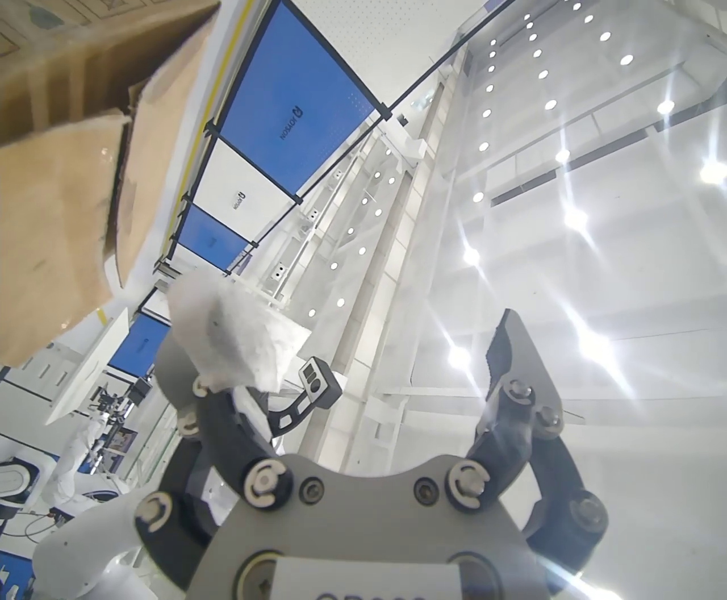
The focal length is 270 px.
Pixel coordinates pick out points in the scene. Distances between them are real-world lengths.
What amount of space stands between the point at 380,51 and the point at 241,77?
1234mm

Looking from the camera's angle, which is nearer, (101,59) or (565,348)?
(101,59)

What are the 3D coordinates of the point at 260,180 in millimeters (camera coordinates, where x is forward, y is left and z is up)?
(3064, 1259, 1377)

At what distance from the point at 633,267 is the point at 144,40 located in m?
5.611

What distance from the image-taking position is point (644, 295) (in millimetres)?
3712

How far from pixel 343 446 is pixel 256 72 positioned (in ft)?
22.202

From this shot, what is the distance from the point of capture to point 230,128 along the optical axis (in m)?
2.619

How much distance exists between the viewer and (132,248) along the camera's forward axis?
29.9 cm

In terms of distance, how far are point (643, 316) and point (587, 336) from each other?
2.528ft

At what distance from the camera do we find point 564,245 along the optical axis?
15.512ft

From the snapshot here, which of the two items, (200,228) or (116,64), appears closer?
(116,64)

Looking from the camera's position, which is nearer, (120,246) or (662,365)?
(120,246)

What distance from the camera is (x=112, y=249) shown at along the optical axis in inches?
10.00

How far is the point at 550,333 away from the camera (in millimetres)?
4455

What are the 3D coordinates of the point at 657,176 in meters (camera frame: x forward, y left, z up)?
(4.001, -4.676, 2.024)

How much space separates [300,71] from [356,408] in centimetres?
632.3

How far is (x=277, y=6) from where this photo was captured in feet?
5.672

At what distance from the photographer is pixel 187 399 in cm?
8.5

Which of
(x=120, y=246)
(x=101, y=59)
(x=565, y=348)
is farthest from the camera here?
(x=565, y=348)

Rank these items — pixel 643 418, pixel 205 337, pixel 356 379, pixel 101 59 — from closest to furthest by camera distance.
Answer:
pixel 205 337, pixel 101 59, pixel 643 418, pixel 356 379

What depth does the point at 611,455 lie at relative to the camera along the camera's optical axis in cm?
331.6

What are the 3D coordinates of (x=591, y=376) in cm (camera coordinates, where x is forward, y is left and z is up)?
(388.8, -327.4, -113.5)

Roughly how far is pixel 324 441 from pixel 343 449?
559 mm
